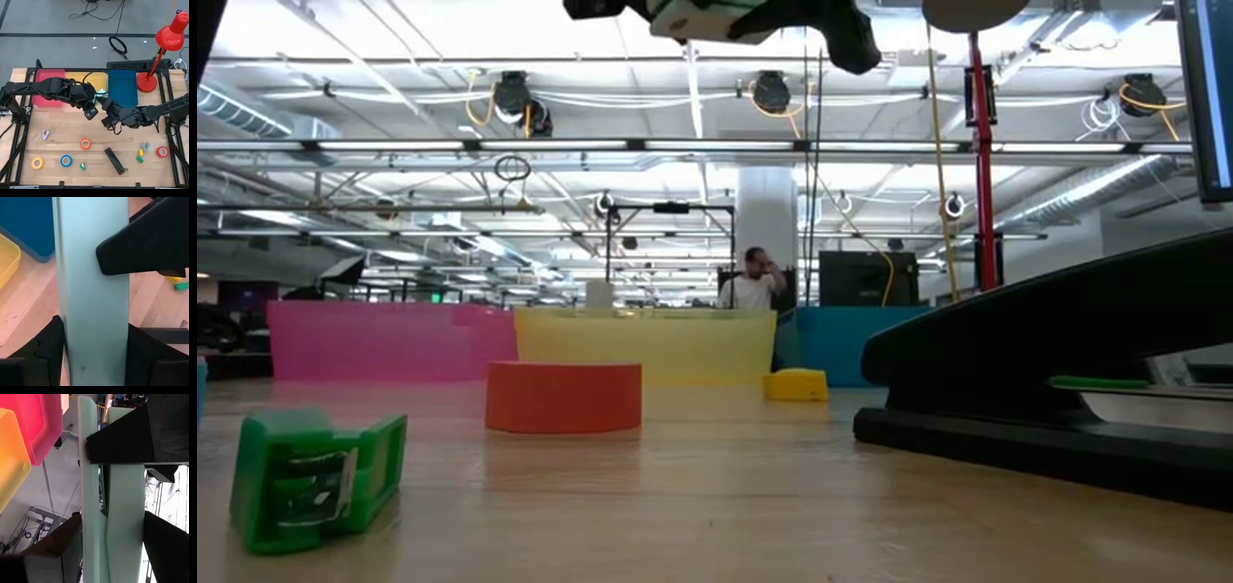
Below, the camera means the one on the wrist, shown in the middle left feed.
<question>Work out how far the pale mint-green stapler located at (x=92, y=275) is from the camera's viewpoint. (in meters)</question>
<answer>0.074 meters or so.</answer>
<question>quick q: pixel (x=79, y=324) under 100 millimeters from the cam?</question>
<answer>Yes</answer>
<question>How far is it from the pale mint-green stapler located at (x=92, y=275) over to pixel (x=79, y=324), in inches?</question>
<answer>approx 0.9 inches</answer>
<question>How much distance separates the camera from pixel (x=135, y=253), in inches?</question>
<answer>2.7 inches from the camera.</answer>
